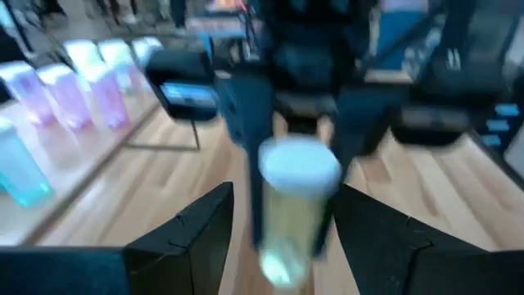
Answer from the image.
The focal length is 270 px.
Input: To make the white cap at [299, 164] bump the pink bottle at [59, 77] by a sideways shove, should the shove go leftward or rightward, as the camera sees it?
Output: leftward
Input: If this photo were rotated 90 degrees counterclockwise, would the white cap at [299, 164] end up above or below the pink bottle at [59, 77]?
Output: above
Input: Making a collage where they overlap and the real depth order is kept, which of the white cap at [299, 164] or the pink bottle at [59, 77] goes in front?
Output: the white cap
Input: With fake shallow focus locked on the nearest part of the scene, which of the white cap at [299, 164] or the pink bottle at [59, 77] would look crisper?
Output: the white cap
